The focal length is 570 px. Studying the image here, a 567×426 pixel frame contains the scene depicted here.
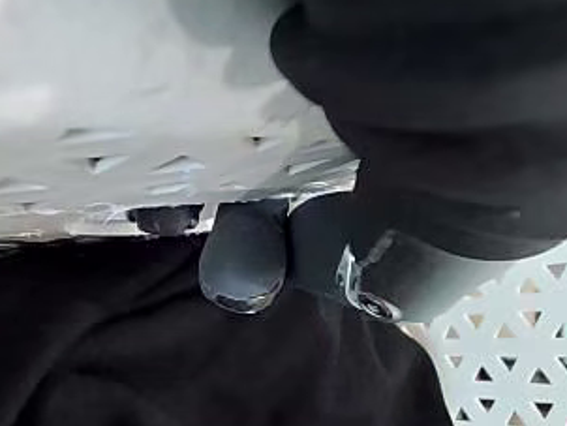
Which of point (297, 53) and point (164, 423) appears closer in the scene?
point (297, 53)

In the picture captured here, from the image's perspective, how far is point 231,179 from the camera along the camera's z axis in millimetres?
99

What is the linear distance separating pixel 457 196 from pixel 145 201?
0.06 metres

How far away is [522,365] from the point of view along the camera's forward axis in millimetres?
206

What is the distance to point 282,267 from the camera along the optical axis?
12.0 centimetres

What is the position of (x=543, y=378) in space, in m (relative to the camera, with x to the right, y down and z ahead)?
(0.084, 0.054, 0.204)

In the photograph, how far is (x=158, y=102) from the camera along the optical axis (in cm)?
6.7

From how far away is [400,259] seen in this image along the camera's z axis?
0.307 ft

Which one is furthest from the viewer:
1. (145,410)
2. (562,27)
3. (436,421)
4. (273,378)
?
(436,421)

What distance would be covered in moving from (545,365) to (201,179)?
154mm

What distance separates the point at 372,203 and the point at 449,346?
146 mm

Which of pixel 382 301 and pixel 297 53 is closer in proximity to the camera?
pixel 297 53

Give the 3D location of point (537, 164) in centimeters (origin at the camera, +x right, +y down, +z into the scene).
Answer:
(2.7, -0.5, 6.6)

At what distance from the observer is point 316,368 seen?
0.17m

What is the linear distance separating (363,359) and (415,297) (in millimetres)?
90

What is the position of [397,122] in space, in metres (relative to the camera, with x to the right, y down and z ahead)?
(0.012, -0.010, 0.065)

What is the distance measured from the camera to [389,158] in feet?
0.24

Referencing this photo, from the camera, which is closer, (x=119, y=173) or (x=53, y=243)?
(x=119, y=173)

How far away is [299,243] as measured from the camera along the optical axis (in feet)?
0.40

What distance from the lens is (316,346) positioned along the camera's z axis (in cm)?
17.0

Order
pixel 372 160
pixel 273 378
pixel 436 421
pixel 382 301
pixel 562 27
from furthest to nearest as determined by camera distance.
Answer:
pixel 436 421 → pixel 273 378 → pixel 382 301 → pixel 372 160 → pixel 562 27
